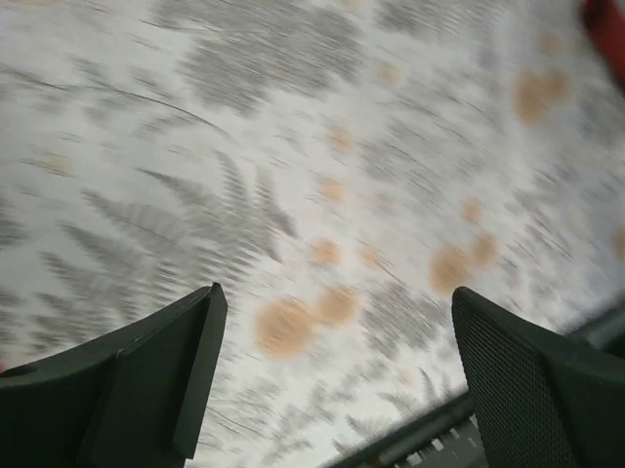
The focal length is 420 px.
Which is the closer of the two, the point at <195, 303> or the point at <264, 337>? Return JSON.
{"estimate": "point at <195, 303>"}

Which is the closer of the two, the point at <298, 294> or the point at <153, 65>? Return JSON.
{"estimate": "point at <153, 65>"}

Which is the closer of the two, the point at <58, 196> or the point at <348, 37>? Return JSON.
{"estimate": "point at <58, 196>"}

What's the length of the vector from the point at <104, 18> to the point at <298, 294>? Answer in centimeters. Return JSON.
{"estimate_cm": 19.0}

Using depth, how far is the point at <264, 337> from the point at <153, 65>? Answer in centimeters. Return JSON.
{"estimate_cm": 17.3}

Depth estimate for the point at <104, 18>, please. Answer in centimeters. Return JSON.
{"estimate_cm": 22.1}

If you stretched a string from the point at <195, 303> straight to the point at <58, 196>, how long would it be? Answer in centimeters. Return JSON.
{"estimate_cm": 14.0}

